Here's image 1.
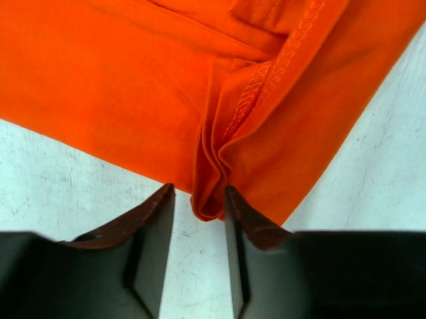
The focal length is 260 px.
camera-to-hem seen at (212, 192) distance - 16.0 centimetres.
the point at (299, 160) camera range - 14.4 centimetres.
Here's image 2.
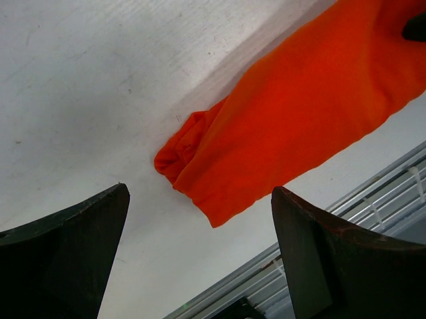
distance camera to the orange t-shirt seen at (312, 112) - 18.2 centimetres.
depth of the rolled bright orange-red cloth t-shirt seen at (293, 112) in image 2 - 17.8 centimetres.
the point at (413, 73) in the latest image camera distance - 19.2 centimetres.
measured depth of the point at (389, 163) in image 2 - 31.2 centimetres.
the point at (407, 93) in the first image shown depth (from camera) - 14.2 centimetres.
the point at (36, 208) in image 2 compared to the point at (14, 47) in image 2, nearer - The point at (14, 47) in image 2.
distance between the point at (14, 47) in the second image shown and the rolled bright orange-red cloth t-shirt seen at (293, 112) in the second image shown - 19.4 centimetres.
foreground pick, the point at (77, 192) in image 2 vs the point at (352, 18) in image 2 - The point at (352, 18) in image 2.
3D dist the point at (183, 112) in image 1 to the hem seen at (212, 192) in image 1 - 5.2 centimetres.
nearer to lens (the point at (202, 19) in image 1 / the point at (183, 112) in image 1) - The point at (202, 19) in image 1.
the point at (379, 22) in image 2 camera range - 17.3 centimetres.
